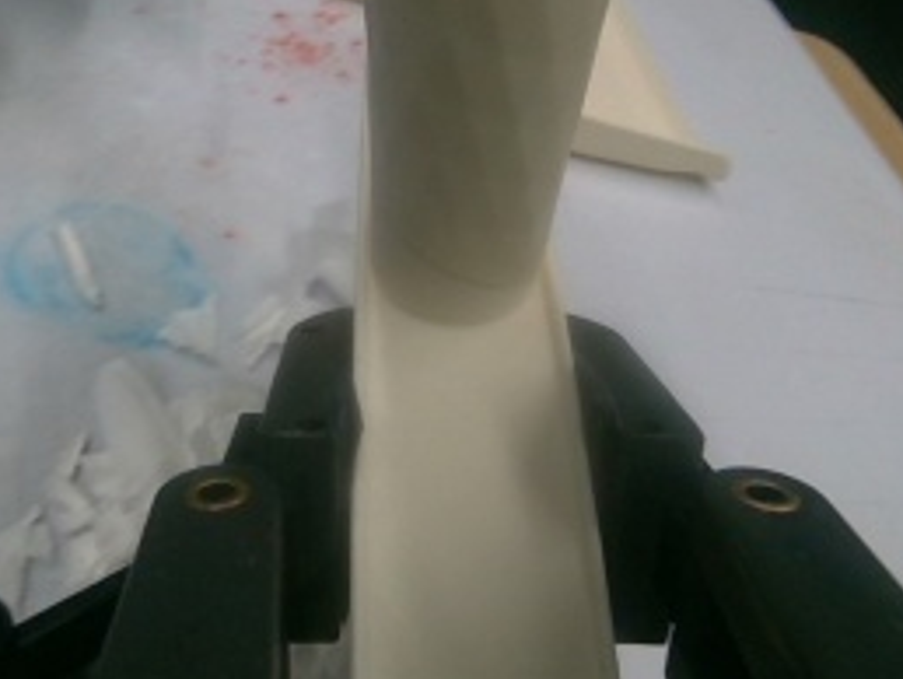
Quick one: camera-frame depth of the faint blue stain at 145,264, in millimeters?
200 millimeters
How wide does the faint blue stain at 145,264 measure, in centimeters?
4.7 centimeters
